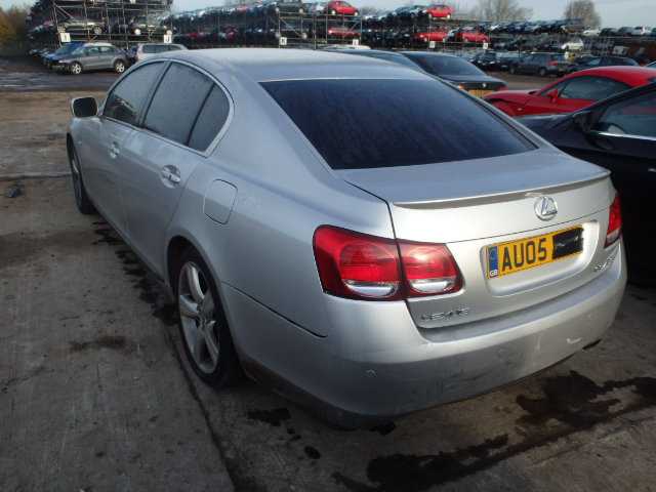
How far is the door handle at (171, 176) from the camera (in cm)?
220.8
